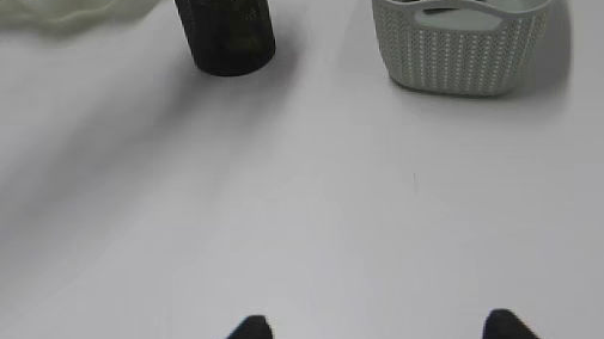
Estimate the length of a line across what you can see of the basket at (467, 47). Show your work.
Real size ≈ 13.2 cm
Opposite edges: (377, 34), (542, 34)
Size in the image = 542 − 377 = 165 px
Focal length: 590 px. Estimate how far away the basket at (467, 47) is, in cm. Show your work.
Distance from the camera = focal length × real size / size in the image = 590 × 13.2 / 165 = 47.2 cm
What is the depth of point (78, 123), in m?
0.51
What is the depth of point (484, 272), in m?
0.40
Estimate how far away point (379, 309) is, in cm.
38.7
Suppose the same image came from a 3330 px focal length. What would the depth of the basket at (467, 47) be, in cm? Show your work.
Distance from the camera = focal length × real size / size in the image = 3330 × 13.2 / 165 = 266.4 cm
